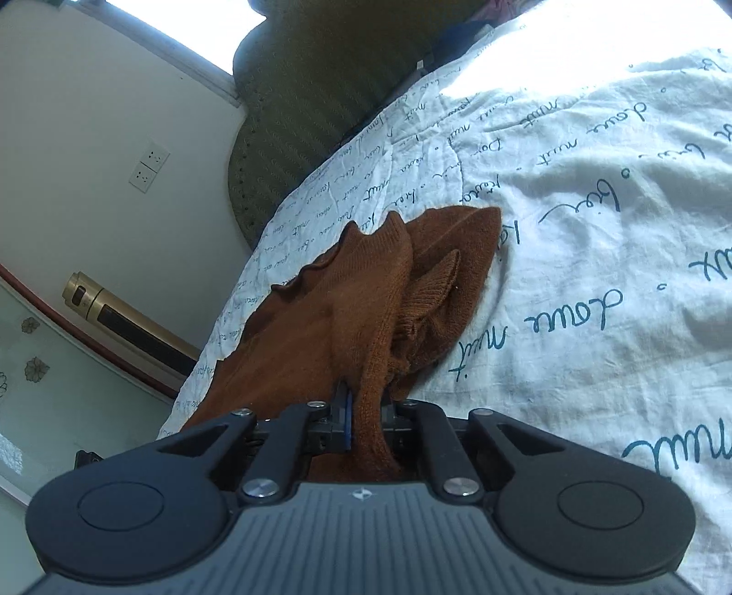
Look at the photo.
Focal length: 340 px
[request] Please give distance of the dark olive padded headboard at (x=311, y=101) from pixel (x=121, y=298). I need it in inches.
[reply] 40.8 in
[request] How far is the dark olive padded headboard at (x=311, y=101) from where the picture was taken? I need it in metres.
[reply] 1.030 m
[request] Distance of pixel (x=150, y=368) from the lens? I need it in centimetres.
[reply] 125.3 cm
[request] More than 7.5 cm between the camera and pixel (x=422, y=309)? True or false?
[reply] true
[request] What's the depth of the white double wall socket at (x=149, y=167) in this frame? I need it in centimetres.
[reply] 99.9 cm
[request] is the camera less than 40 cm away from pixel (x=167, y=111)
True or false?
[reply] false
